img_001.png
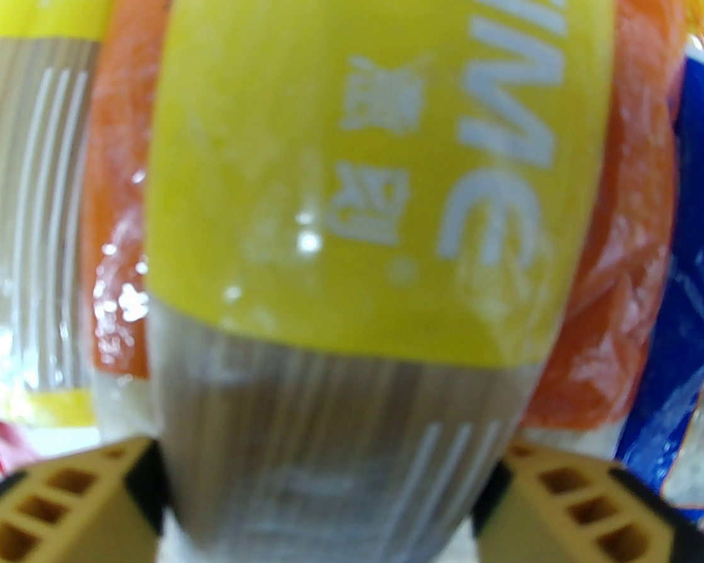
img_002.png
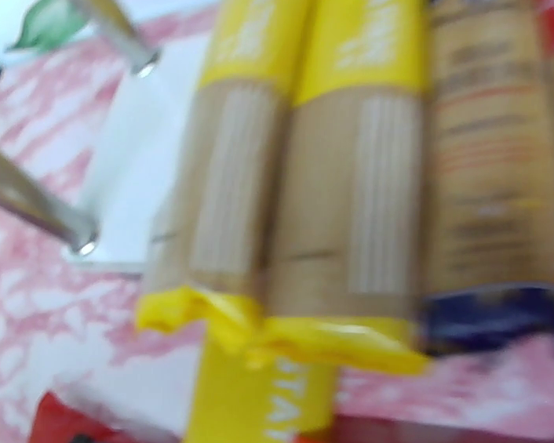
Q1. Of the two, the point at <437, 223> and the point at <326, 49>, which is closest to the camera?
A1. the point at <437, 223>

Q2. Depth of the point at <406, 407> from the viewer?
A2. roughly 286 mm

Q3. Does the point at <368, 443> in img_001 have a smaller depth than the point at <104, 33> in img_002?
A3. yes

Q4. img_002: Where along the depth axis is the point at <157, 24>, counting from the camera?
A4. roughly 556 mm

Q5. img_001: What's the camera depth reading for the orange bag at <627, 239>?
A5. roughly 78 mm

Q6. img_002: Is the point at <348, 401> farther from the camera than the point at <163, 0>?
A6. no

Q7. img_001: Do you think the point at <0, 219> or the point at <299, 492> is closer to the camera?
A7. the point at <299, 492>

